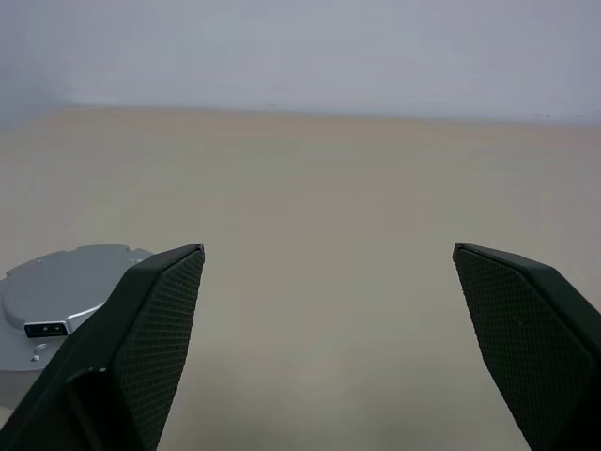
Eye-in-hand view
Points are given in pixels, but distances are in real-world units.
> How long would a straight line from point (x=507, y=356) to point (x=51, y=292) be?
It comes to 17.9 cm.
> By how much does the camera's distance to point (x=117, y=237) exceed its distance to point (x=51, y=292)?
Around 11.8 cm, I think.
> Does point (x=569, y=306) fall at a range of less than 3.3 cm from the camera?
no
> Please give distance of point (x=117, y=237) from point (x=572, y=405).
I get 29.1 cm.
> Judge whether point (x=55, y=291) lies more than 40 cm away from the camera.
no
